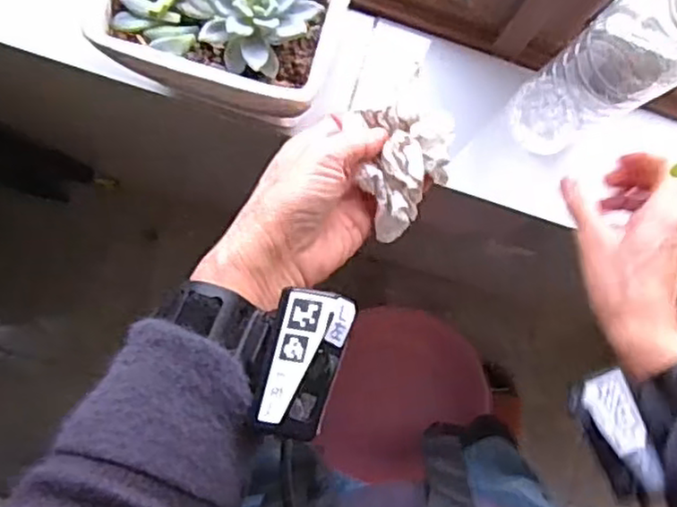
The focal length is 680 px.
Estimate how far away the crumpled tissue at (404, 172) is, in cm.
41.2
